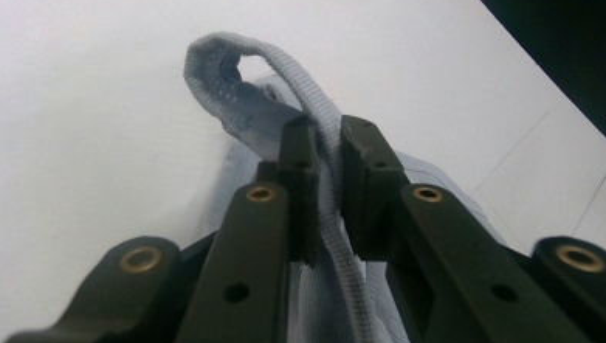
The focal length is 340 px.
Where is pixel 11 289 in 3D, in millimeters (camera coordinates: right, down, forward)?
(-131, 53, 148)

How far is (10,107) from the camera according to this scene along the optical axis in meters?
0.179

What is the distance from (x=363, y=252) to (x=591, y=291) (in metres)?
0.049

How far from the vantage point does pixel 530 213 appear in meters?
0.303

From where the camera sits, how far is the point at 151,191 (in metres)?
0.189

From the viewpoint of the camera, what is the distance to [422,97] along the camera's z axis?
1.029 ft

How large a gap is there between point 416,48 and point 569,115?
0.215m

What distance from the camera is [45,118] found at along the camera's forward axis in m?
0.183

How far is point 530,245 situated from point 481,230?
27.5 cm

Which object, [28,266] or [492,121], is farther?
[492,121]

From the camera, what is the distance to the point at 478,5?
0.428 metres

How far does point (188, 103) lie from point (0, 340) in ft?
0.496

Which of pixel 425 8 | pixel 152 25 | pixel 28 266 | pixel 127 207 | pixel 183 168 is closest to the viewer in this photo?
pixel 28 266

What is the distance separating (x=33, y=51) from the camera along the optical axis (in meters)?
0.196

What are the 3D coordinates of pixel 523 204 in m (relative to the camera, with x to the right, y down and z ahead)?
(0.201, 0.030, 0.304)

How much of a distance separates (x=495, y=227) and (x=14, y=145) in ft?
1.096

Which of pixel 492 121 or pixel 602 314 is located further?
pixel 492 121

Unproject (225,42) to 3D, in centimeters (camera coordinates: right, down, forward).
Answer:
(-2.6, -4.3, 11.3)

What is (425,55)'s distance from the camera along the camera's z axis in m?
0.342

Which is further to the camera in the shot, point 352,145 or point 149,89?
point 149,89

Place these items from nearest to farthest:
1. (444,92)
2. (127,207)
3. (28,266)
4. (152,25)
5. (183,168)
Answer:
(28,266), (127,207), (183,168), (152,25), (444,92)

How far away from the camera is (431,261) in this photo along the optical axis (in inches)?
2.52

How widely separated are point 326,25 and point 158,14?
140 millimetres
